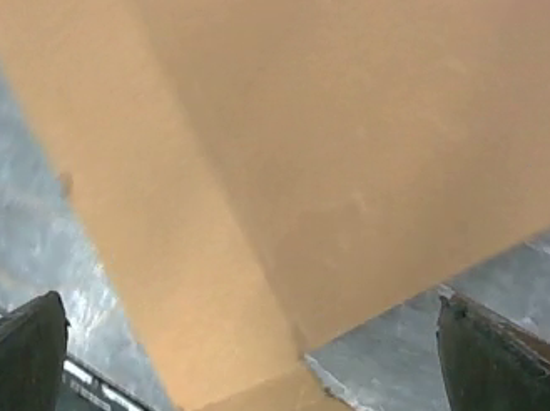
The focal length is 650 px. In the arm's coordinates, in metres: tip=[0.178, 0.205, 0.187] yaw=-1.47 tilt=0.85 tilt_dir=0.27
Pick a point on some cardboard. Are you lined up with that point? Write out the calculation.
Cardboard: at (318, 69)
Where the gripper would land, going straight down: (299, 269)
Offset right in the picture: about 0.006 m
Offset up in the picture: about 0.075 m
Picture right, in the arm's axes = (cos(yaw), sin(yaw)) = (cos(-1.47), sin(-1.47)) = (0.101, -0.995)
Picture up, in the arm's axes = (-sin(yaw), cos(yaw)) = (0.995, 0.101)
Move = offset right * picture right + offset up * picture up = 0.006 * (0.101, -0.995) + 0.075 * (0.995, 0.101) = (0.075, 0.002) m
New position = tip + move = (0.178, 0.205) + (0.075, 0.002) = (0.253, 0.207) m
Length of the move = sqrt(0.075^2 + 0.002^2) = 0.075 m
Lined up (within 0.02 m)? 0.075 >= 0.02, so no
